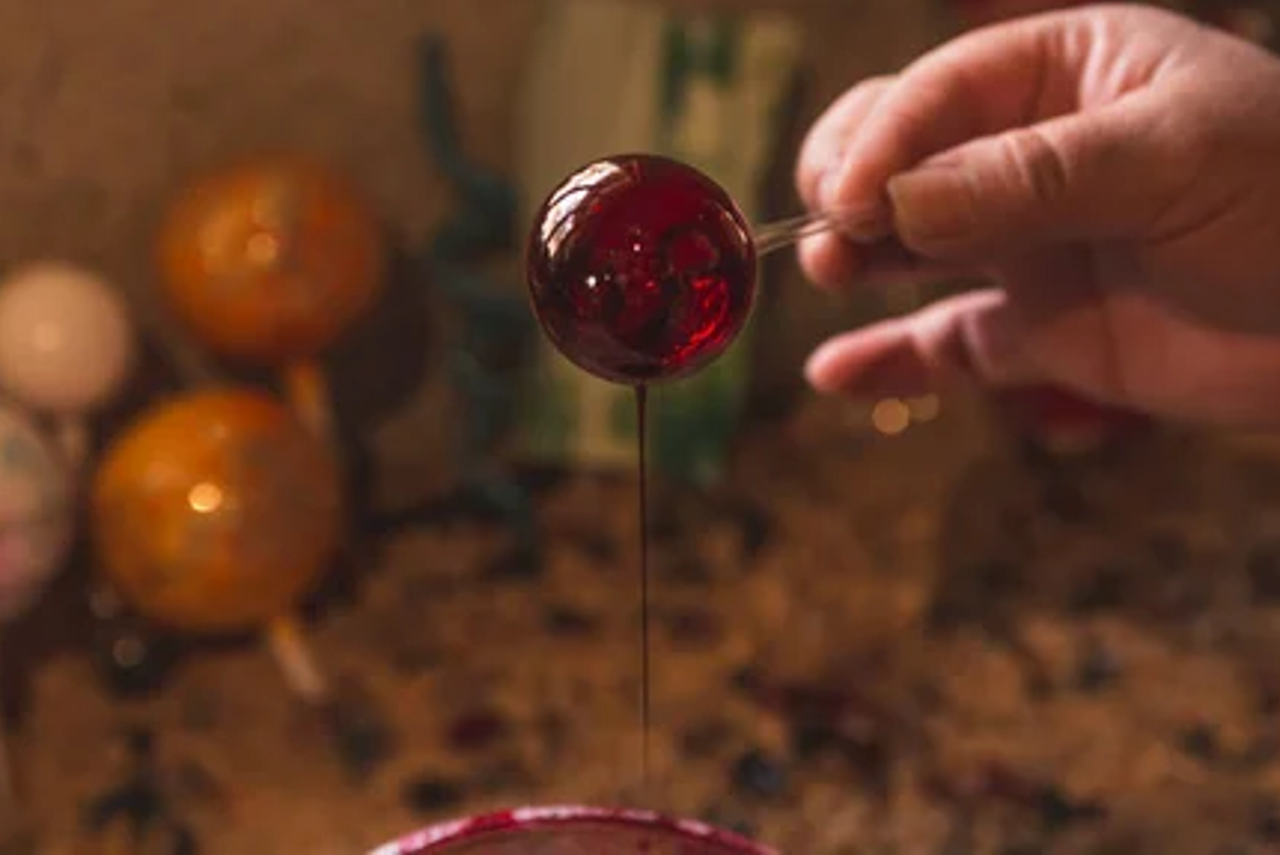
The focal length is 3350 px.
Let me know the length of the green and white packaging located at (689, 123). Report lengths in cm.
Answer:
It's about 13.9 cm long.
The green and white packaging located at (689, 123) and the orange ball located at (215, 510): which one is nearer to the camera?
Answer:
It's the orange ball.
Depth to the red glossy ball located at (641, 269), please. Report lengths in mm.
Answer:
About 630 mm from the camera.
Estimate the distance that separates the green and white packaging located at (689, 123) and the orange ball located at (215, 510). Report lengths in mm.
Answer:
Somewhere around 217 mm.
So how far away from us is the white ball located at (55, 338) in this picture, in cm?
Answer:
About 89.7 cm.
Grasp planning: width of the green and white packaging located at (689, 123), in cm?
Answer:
Just about 7.3 cm.
